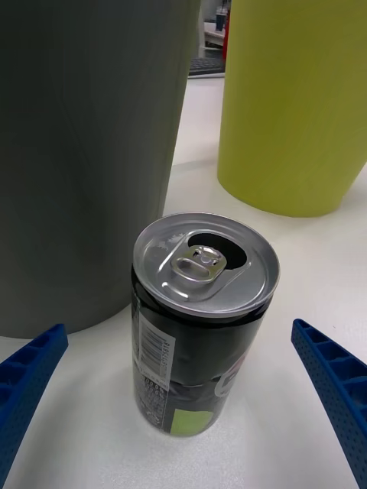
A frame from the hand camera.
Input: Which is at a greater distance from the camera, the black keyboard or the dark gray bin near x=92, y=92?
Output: The black keyboard
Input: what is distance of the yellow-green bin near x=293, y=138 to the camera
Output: 26.7 cm
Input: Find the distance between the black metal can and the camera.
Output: 9.8 cm
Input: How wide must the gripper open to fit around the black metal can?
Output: 4.7 cm
